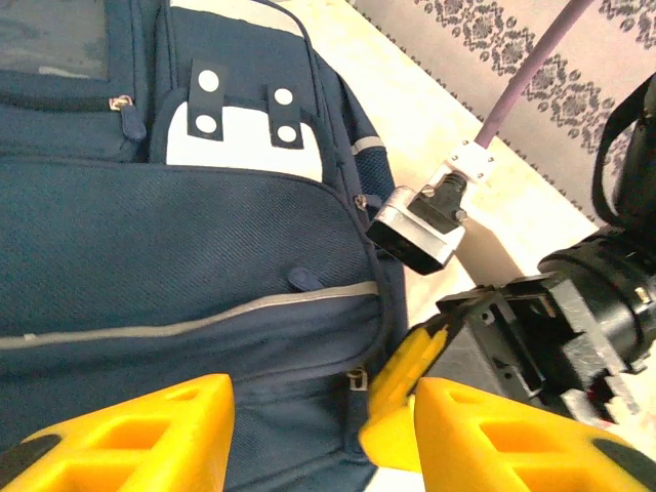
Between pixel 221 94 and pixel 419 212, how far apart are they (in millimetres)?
188

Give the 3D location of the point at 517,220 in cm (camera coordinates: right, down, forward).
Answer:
(24.2, -3.5, 49.7)

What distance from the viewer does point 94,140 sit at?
9.67 inches

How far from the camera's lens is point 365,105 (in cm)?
50.3

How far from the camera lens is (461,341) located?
0.16 metres

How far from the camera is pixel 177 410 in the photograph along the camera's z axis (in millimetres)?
73

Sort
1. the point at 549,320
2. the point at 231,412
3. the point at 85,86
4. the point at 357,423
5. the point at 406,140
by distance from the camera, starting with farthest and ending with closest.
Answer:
the point at 406,140
the point at 85,86
the point at 357,423
the point at 549,320
the point at 231,412

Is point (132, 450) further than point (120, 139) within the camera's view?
No

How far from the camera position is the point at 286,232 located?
250 mm

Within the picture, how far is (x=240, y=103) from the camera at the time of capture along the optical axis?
12.01 inches

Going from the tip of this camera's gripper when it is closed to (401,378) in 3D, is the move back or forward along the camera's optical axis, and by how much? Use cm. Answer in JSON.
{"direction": "forward", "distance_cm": 9.9}

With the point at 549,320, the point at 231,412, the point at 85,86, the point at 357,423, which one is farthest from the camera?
the point at 85,86

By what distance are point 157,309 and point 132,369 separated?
1.23 inches

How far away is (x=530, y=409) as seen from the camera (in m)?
0.07

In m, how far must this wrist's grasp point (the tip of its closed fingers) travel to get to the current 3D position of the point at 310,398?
0.12

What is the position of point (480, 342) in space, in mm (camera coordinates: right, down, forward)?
(64, 38, 161)

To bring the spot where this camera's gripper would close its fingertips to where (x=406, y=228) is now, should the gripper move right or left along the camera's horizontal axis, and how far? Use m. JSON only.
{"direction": "right", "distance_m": 0.039}

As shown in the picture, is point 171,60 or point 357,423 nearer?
point 357,423

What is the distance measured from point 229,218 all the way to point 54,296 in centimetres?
9.7

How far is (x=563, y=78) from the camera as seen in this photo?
22.62 inches

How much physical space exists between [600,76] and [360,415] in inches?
23.36

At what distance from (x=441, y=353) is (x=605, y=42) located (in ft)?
1.91

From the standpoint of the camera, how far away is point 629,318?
0.17 metres

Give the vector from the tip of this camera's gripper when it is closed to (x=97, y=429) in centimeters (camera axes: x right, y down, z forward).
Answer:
(-3.8, -0.4, -2.8)

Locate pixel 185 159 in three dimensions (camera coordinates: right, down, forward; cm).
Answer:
(-8.8, -5.8, 26.1)

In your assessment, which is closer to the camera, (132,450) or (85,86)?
(132,450)

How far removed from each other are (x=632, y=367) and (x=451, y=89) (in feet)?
1.96
